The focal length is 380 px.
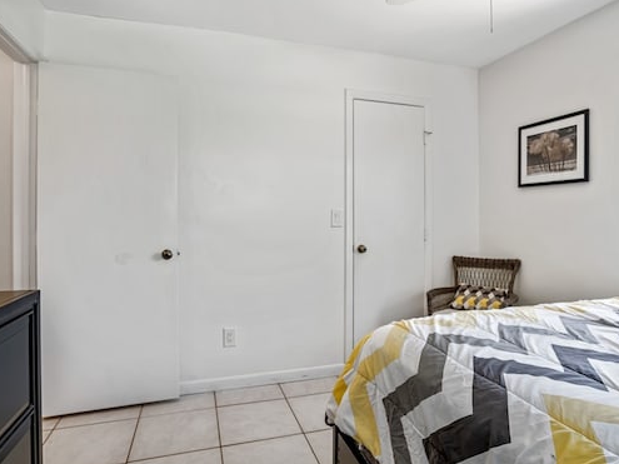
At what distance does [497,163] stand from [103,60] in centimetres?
286

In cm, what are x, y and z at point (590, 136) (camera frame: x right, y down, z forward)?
(172, -58, 226)

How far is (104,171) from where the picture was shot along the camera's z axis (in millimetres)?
2253

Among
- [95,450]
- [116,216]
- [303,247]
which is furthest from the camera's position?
[303,247]

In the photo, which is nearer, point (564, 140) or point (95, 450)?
point (95, 450)

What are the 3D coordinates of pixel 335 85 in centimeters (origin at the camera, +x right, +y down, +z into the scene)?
(19, -107, 277)

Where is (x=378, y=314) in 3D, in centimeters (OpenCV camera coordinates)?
(52, 62, 289)

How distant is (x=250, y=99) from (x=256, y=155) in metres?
0.38

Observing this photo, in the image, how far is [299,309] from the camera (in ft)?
8.92

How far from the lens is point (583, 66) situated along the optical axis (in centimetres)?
229

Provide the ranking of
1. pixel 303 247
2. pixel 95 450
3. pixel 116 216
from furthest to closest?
1. pixel 303 247
2. pixel 116 216
3. pixel 95 450

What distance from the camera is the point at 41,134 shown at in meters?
2.17

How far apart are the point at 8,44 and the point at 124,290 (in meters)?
1.39

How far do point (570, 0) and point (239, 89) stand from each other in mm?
2046

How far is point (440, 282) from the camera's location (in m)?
3.07

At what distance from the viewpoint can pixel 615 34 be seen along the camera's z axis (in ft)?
6.88

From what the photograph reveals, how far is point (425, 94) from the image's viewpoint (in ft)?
9.83

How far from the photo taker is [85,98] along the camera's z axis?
7.24ft

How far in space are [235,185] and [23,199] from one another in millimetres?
1184

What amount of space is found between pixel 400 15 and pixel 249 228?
1647 mm

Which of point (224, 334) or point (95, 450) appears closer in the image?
point (95, 450)

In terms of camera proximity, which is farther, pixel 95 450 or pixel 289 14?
pixel 289 14

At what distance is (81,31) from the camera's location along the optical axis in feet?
7.65
